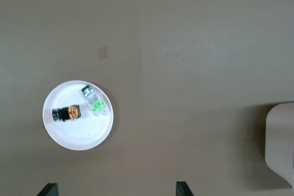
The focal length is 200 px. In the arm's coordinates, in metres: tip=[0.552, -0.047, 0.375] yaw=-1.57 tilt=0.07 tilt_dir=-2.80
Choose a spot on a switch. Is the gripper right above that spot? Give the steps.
Switch: pixel (67, 114)
Where the gripper would land: (124, 113)
Error right in the image ≈ -0.148 m
Error up in the image ≈ 0.006 m
Image right, in the arm's axes = (cos(yaw), sin(yaw)) = (cos(-1.57), sin(-1.57)) = (0.001, -1.000)
Image up, in the arm's axes = (-sin(yaw), cos(yaw)) = (1.000, 0.001)
Move = error right × image right + error up × image up = -0.148 × (0.001, -1.000) + 0.006 × (1.000, 0.001) = (0.006, 0.148) m
Target = tip + move = (0.552, -0.047) + (0.006, 0.148) = (0.558, 0.101) m
Distance to move = √(0.006² + 0.148²) = 0.148 m
Lined up (within 0.02 m)? 0.148 ≥ 0.02, so no
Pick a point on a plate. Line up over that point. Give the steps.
Plate: pixel (79, 137)
Where the gripper would land: (124, 113)
Error right in the image ≈ -0.127 m
Error up in the image ≈ -0.066 m
Image right, in the arm's axes = (cos(yaw), sin(yaw)) = (cos(-1.57), sin(-1.57)) = (0.001, -1.000)
Image up, in the arm's axes = (-sin(yaw), cos(yaw)) = (1.000, 0.001)
Move = error right × image right + error up × image up = -0.127 × (0.001, -1.000) + (-0.066) × (1.000, 0.001) = (-0.066, 0.127) m
Target = tip + move = (0.552, -0.047) + (-0.066, 0.127) = (0.486, 0.080) m
Distance to move = √((-0.066)² + 0.127²) = 0.143 m
Lined up before moving (within 0.02 m)? 0.143 ≥ 0.02, so no
